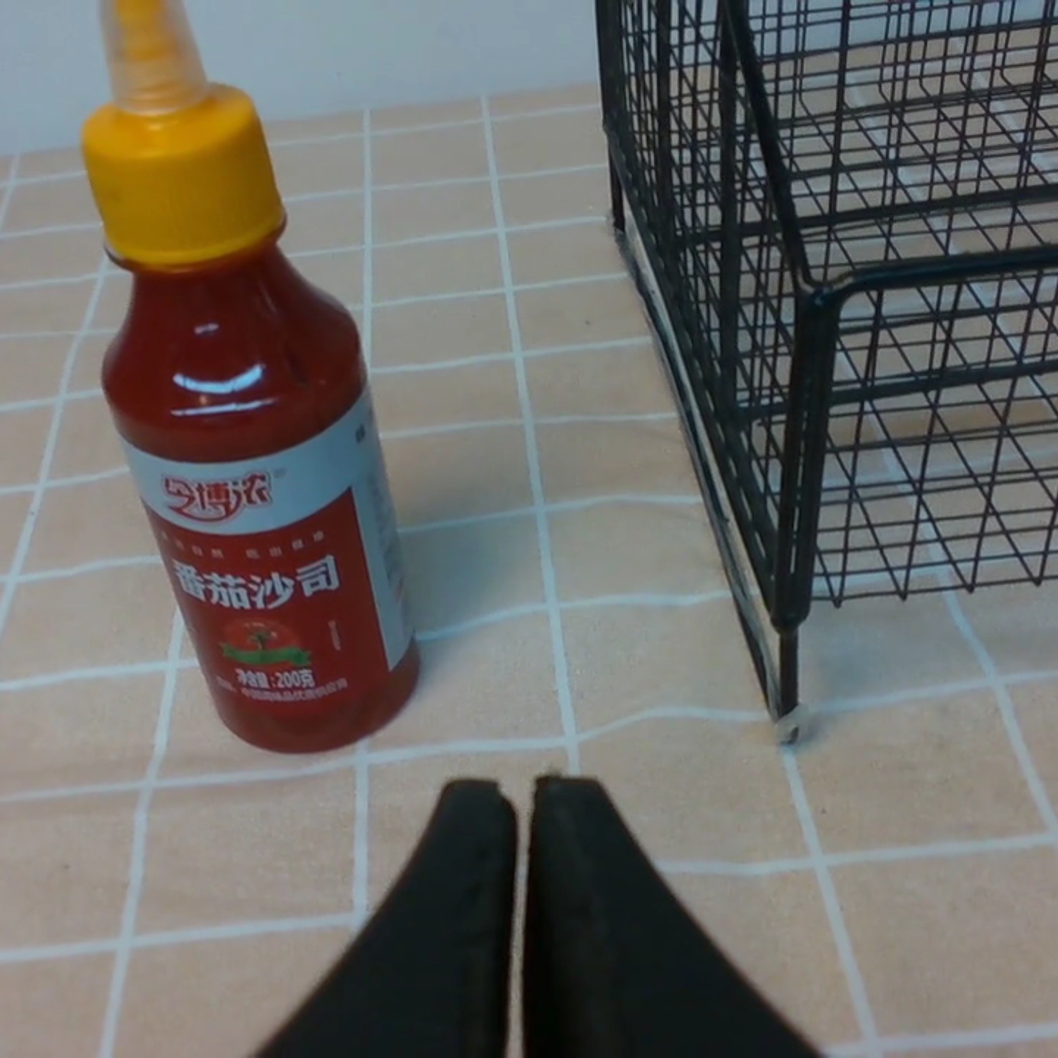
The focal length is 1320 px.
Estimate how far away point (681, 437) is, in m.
0.381
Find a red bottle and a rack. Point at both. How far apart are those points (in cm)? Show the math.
Red bottle: pixel (235, 391), depth ~ 24.4 cm
Rack: pixel (935, 166), depth ~ 46.8 cm
Difference in the image plane ~ 22.8 cm
Depth difference = 46.8 - 24.4 = 22.4 cm
Total distance = sqrt(difference in the image plane**2 + depth difference**2) = sqrt(22.8**2 + 22.4**2) = 32.0 cm
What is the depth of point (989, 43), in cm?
53.0
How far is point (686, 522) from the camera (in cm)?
35.2
